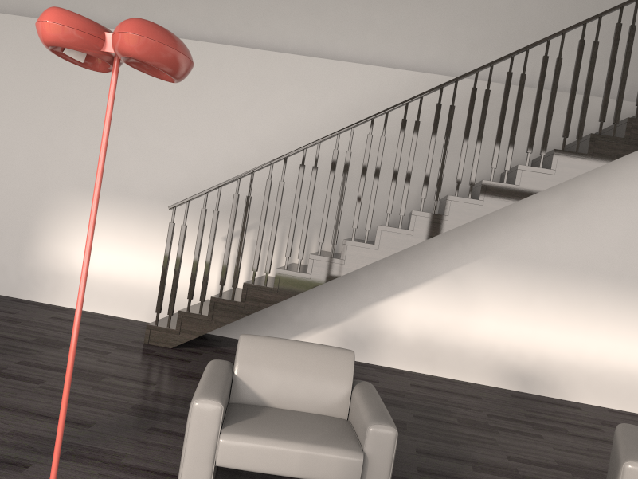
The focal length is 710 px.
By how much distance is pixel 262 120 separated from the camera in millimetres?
7300

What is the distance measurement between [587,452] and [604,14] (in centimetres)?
357

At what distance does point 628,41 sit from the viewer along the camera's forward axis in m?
5.95

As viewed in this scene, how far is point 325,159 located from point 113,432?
3.93 m

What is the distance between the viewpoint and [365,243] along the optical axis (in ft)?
20.4

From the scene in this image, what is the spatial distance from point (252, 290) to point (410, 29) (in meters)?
3.75

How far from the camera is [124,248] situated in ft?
24.6

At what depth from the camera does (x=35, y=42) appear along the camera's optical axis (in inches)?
298

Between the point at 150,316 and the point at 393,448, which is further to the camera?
the point at 150,316

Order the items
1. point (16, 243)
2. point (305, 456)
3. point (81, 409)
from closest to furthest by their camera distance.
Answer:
1. point (305, 456)
2. point (81, 409)
3. point (16, 243)

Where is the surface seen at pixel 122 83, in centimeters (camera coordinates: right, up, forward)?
(-208, 165, 746)

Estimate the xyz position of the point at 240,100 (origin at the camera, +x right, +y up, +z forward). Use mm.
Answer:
(-810, 1447, 7323)

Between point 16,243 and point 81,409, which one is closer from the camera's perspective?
point 81,409

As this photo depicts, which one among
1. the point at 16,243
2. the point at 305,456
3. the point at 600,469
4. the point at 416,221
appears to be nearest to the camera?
the point at 305,456

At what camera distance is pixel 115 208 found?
749cm

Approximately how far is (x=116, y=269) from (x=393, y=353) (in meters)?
3.04

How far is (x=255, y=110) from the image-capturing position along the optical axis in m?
7.31

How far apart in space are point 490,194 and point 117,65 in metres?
4.79

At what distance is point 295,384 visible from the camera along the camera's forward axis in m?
3.74

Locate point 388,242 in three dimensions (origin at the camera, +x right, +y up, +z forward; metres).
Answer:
(0.61, -0.03, 6.20)

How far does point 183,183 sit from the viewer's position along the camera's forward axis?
7.40 metres

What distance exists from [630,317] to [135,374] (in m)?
4.73

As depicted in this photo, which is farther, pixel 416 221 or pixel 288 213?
pixel 288 213
